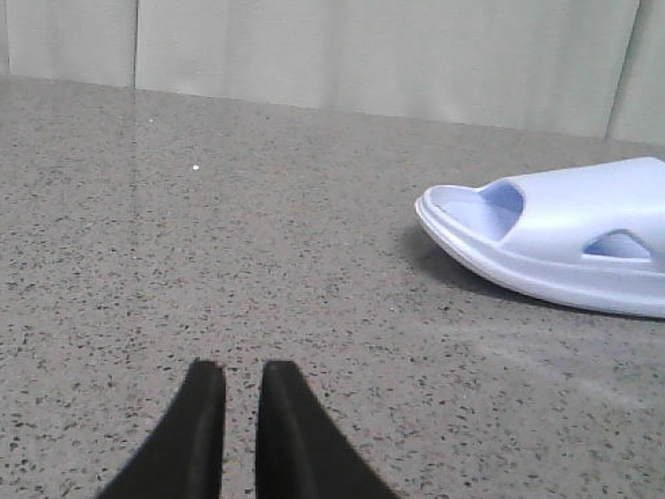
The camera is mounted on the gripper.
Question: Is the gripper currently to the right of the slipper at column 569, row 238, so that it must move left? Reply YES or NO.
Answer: NO

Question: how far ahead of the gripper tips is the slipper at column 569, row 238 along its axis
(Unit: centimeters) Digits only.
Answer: 19.1

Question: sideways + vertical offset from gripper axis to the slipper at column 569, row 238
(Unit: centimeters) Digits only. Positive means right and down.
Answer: 15.4, 4.6

